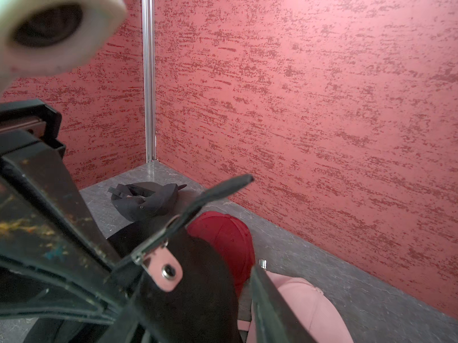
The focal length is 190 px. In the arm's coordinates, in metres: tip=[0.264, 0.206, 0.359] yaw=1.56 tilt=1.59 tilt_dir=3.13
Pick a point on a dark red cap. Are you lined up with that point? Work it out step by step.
Dark red cap: at (218, 227)
Going straight down, the gripper lands at: (207, 277)
Gap right in the image ≈ 0.048 m
Gap up in the image ≈ 0.288 m
Image right, in the arm's axes = (cos(yaw), sin(yaw)) = (cos(1.56), sin(1.56)) = (0.011, 1.000)
Image up, in the arm's axes = (-sin(yaw), cos(yaw)) = (-1.000, 0.011)
Move = gap right × image right + gap up × image up = 0.048 × (0.011, 1.000) + 0.288 × (-1.000, 0.011) = (-0.287, 0.051) m
Goal = tip + move = (0.264, 0.206) + (-0.287, 0.051) = (-0.023, 0.257) m
Length of the move = √((-0.287)² + 0.051²) = 0.291 m
Lined up (within 0.02 m)? 0.291 ≥ 0.02, so no
